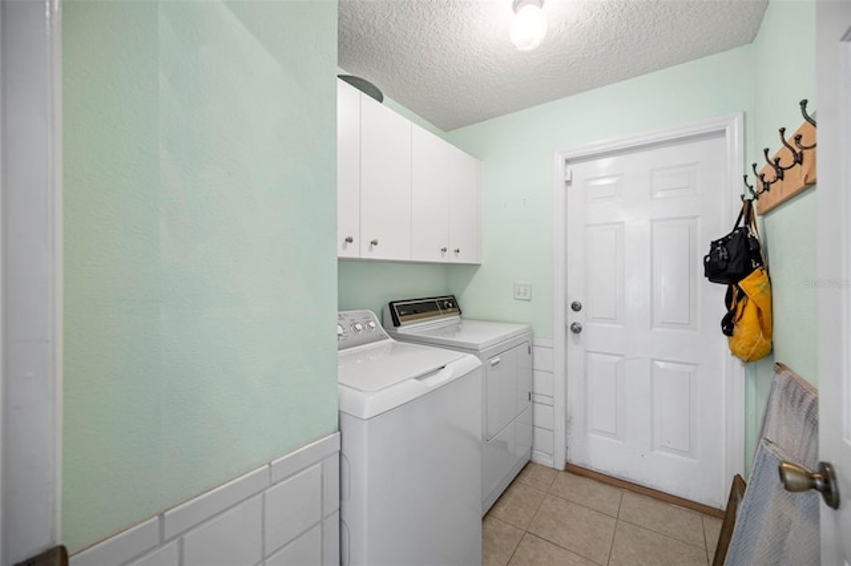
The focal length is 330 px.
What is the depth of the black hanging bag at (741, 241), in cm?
141.6
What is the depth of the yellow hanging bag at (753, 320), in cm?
139.2
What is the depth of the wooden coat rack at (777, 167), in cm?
108.0
